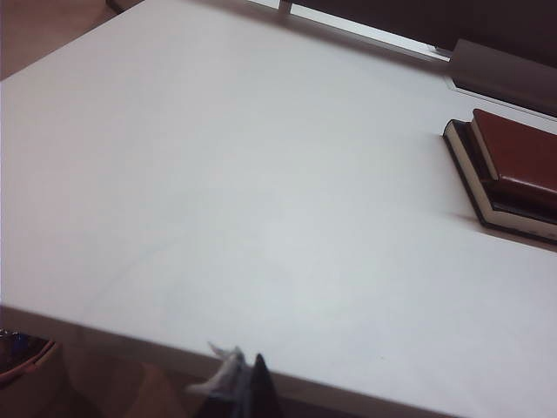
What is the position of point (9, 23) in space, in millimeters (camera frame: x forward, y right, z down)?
(2433, -1718, -1160)

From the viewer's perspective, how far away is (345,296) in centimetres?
26.7

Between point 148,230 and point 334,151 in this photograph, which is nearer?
point 148,230

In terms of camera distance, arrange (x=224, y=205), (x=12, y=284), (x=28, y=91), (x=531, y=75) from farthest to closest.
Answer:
(x=531, y=75)
(x=28, y=91)
(x=224, y=205)
(x=12, y=284)

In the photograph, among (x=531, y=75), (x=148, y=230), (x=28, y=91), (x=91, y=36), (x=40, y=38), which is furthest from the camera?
(x=40, y=38)

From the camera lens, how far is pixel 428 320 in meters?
0.269

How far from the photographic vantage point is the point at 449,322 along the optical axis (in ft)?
0.893

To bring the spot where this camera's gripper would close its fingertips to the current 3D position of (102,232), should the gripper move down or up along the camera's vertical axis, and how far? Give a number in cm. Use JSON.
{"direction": "up", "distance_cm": 2.3}

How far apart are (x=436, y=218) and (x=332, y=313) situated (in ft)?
0.534

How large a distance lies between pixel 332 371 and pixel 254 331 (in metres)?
0.050

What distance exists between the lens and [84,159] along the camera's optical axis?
30.6cm

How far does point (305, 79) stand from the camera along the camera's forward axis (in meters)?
0.527

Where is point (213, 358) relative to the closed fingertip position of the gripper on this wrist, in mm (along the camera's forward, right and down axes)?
(121, -30, 43)

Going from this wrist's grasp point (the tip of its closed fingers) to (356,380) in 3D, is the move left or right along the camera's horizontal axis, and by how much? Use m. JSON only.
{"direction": "right", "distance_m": 0.049}

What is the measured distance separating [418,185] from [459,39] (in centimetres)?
43.4

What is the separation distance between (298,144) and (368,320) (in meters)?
0.202

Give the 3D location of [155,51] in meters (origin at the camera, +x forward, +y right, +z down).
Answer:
(0.479, -0.158, -0.191)

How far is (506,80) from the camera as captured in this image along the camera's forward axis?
709 millimetres

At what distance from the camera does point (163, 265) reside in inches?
9.87

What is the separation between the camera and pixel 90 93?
0.377 meters

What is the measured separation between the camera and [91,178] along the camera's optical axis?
11.52 inches

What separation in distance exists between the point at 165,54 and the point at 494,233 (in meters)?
0.413

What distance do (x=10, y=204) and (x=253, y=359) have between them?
0.612 ft

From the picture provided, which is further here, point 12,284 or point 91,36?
point 91,36

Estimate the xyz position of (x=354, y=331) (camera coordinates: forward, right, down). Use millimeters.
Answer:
(248, 43, 76)

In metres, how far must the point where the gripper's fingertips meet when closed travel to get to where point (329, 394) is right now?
0.147

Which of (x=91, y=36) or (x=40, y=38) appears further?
(x=40, y=38)
